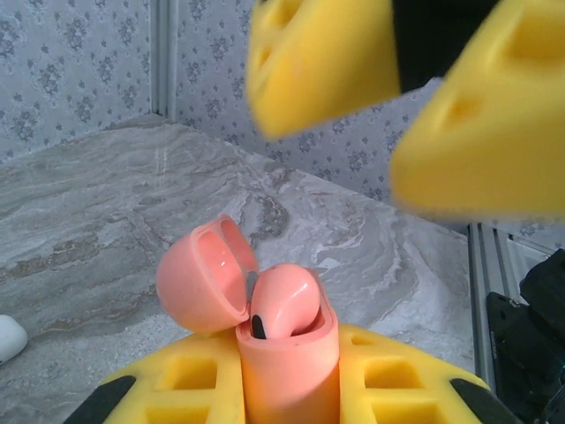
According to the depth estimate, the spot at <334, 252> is 0.516 meters from the camera.
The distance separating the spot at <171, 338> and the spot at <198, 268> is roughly 0.316 meters.
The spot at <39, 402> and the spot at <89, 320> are 0.081 meters apart.
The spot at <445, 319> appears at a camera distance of 0.451 meters.
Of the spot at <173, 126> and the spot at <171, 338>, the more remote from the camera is the spot at <173, 126>.
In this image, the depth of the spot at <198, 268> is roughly 0.069 meters.
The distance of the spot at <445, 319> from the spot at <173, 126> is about 0.631 meters.
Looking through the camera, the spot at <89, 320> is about 0.345 meters away.
